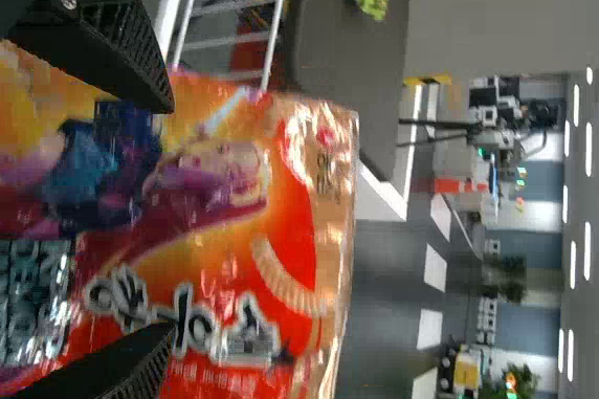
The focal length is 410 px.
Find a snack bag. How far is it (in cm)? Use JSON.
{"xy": [207, 213], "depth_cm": 17.9}
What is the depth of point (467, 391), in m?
6.590
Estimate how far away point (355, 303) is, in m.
3.559
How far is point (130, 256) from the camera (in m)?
0.174
